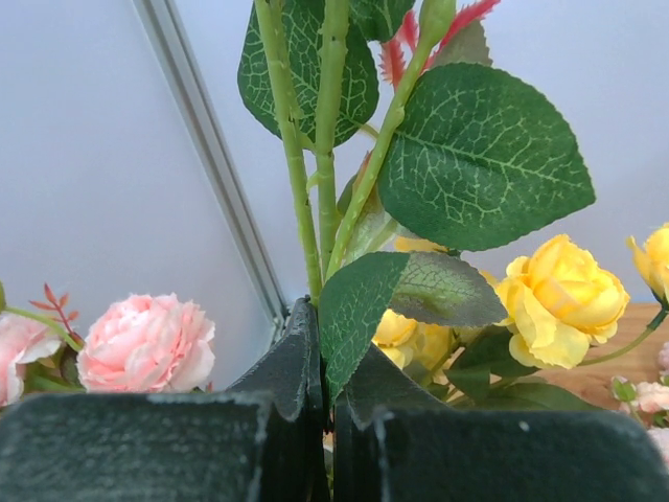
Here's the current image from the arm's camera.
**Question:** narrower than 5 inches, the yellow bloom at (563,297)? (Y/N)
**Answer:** Y.

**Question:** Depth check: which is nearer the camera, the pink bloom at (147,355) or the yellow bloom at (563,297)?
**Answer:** yellow bloom

